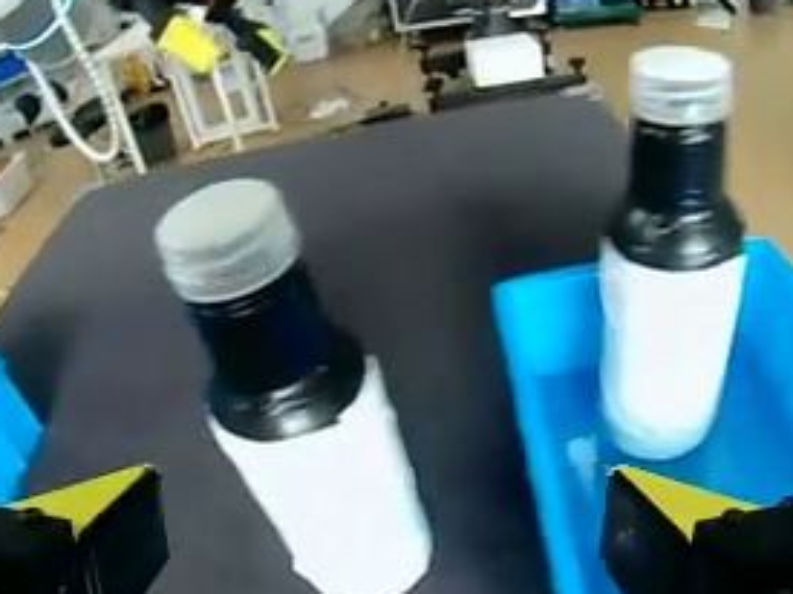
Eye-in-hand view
<question>Standing equally far from each, which of the cap @ x=229, y=240 or the bottle @ x=301, y=413 would call for the longer focal length to fill the shot?</question>
<answer>The cap</answer>
<question>Two boxes are each made to snugly fit one item, the cap @ x=229, y=240 or the bottle @ x=301, y=413. Which box is made for the cap @ x=229, y=240, the smaller box or the bigger box?</question>
<answer>The smaller box</answer>
<question>Would the cap @ x=229, y=240 have a smaller row number than the bottle @ x=301, y=413 in an image array where row 0 is the top?</question>
<answer>Yes</answer>
